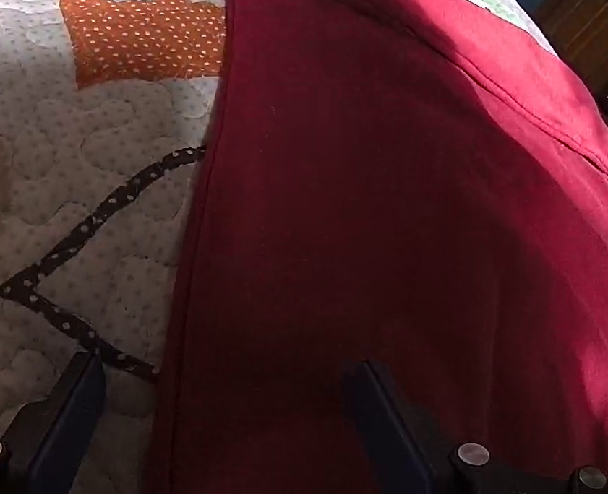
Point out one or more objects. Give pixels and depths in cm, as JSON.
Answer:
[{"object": "dark red garment", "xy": [414, 218], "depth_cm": 17.8}]

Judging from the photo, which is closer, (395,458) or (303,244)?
(395,458)

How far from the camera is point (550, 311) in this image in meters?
0.20

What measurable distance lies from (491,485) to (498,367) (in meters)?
0.11

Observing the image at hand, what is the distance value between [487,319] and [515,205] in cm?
8.0

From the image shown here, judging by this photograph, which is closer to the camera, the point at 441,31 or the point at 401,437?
the point at 401,437

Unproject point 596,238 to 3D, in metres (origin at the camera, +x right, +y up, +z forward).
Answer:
(0.200, 0.007, 0.256)

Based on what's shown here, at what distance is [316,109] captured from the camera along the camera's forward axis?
184 millimetres

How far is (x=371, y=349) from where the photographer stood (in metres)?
0.14

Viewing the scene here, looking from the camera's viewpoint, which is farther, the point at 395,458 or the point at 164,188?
the point at 164,188

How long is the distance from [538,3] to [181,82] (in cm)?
356.9

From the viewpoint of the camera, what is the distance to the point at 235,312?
0.408 ft

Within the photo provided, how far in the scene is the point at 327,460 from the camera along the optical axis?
0.387 ft

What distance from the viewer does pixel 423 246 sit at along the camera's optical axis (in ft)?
0.56

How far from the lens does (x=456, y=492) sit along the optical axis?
0.07 metres

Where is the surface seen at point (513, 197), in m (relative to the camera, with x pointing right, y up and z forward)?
(0.115, 0.027, 0.223)

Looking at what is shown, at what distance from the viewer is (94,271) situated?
4.59 inches
